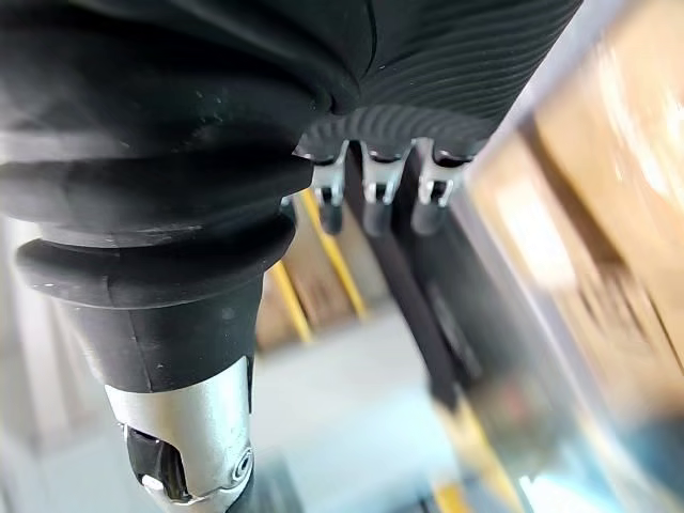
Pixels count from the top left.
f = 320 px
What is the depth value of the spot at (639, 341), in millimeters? roughly 297 mm
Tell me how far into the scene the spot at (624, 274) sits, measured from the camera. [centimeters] roughly 28.5 cm
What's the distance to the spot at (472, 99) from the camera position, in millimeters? roughly 69 mm
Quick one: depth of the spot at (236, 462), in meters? roughly 0.092 m
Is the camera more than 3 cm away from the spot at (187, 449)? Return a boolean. true
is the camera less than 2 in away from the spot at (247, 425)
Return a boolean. false
